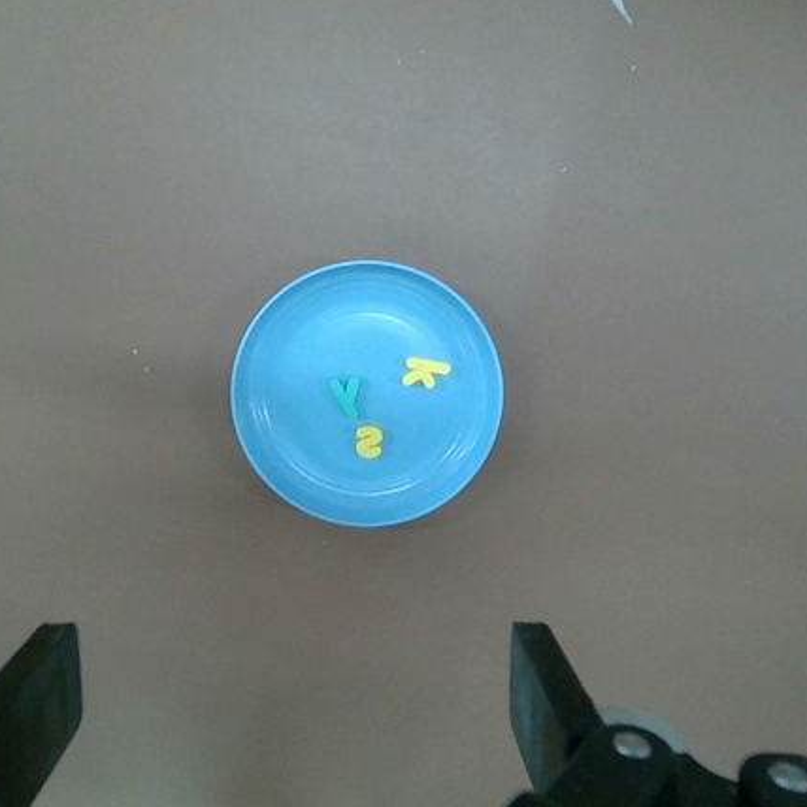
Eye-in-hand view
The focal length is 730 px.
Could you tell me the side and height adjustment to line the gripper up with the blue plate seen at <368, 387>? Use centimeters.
3 centimetres right and 1 centimetre up
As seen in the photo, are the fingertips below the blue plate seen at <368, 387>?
yes
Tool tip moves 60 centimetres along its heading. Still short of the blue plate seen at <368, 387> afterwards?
no
